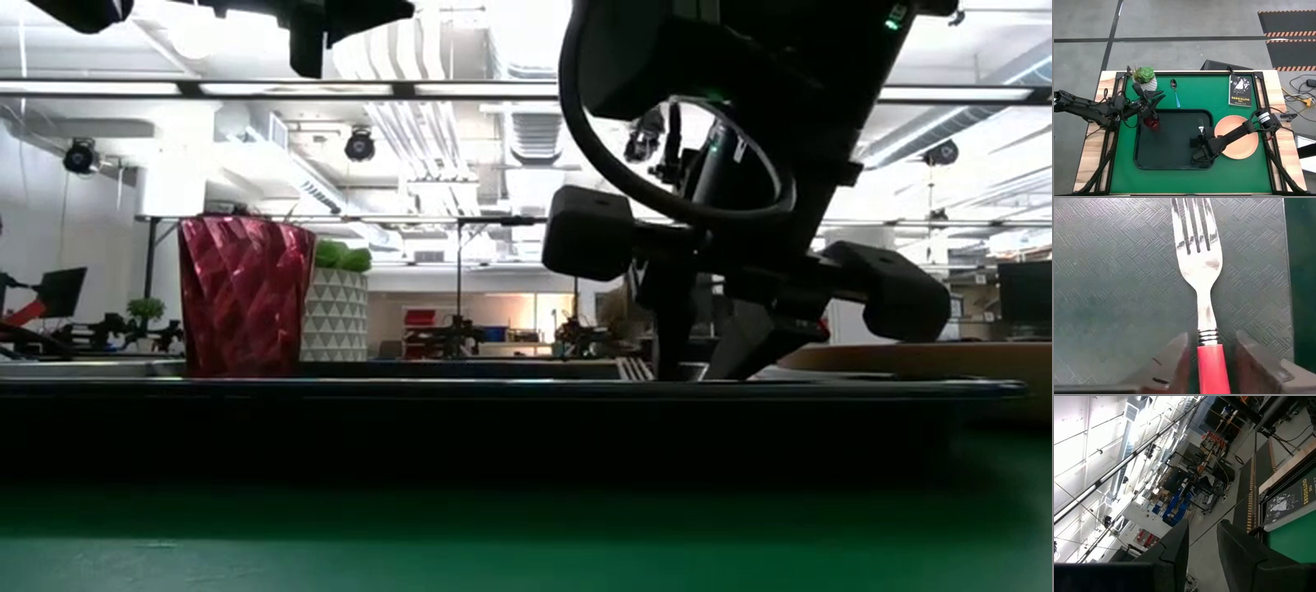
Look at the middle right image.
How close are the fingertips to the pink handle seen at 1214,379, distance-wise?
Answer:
0.7 inches
